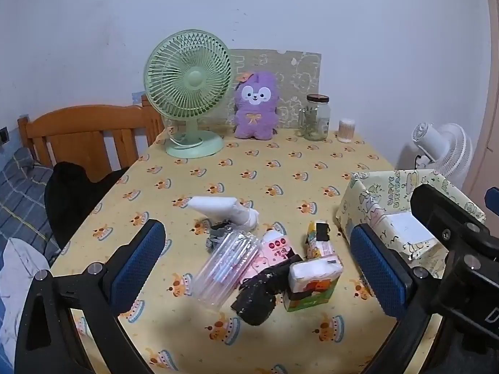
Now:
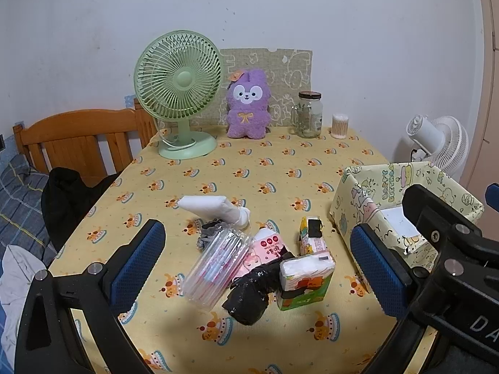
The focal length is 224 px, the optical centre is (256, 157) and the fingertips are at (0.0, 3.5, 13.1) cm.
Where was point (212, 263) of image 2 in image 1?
[222, 263]
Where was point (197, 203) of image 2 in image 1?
[207, 203]
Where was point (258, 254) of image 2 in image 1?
[266, 256]
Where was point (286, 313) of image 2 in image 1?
[293, 314]
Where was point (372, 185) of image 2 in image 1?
[378, 190]
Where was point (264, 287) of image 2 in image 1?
[272, 289]
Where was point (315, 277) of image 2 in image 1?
[323, 280]
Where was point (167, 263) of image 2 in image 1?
[175, 262]
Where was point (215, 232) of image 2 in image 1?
[225, 233]
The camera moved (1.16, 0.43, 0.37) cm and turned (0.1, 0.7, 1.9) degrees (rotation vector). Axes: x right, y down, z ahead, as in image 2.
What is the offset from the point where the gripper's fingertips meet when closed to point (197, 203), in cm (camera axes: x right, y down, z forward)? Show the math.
Same point in image 1: (207, 203)
Lens distortion: small
With the camera's turn undone = (207, 203) rotated by (-0.1, -0.7, -1.9) degrees = (206, 205)
Parallax in x = 206 - 197 = 9 px, too small to triangulate
Depth by eye ~ 28.3 cm
Right of the camera ~ -7.8 cm
Down from the camera ~ 6.0 cm
Offset = (right, down, depth) - fingertips = (-7.8, 6.0, 28.3) - (0.0, 3.5, 13.1) = (-7.8, 2.5, 15.2) cm
Between the fingers? no
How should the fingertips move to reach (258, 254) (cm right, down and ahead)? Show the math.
Same point in image 1: (266, 256)
Lens distortion: small
With the camera's turn undone = (266, 256) rotated by (-0.1, -0.7, -1.9) degrees = (267, 256)
Parallax in x = 267 - 258 = 9 px, too small to triangulate
Depth by eye ~ 27.0 cm
Right of the camera ~ 0.3 cm
Down from the camera ~ 12.5 cm
Offset = (right, down, depth) - fingertips = (0.3, 12.5, 27.0) - (0.0, 3.5, 13.1) = (0.3, 9.0, 13.9) cm
Between the fingers? no
